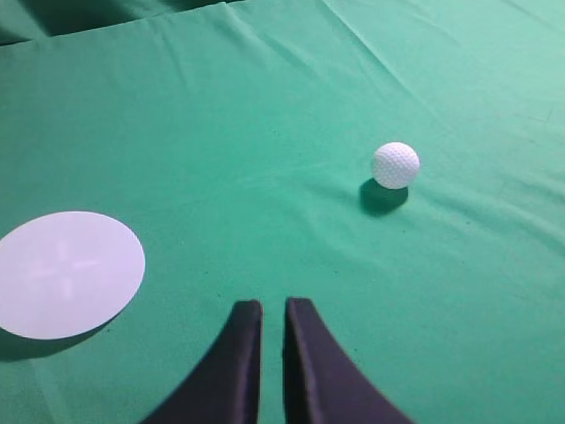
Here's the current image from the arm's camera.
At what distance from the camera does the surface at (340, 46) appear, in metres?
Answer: around 0.615 metres
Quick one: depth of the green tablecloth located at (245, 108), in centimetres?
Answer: around 53.6 centimetres
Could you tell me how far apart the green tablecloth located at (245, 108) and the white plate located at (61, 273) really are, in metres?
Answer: around 0.254 metres
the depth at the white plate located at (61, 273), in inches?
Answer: around 15.2 inches
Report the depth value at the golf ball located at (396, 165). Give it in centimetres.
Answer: around 42.2 centimetres
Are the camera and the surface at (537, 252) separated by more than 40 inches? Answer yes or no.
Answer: no
